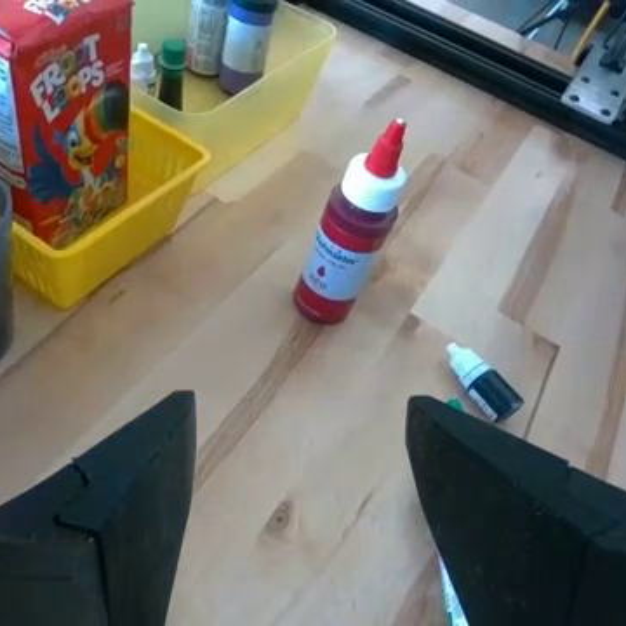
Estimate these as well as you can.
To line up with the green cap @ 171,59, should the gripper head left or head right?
Left.
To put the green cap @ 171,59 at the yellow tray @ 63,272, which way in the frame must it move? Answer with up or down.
Down.
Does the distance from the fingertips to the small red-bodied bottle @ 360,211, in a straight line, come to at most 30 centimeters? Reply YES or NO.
YES.
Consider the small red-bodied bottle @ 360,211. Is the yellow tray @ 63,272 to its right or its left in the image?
Left.
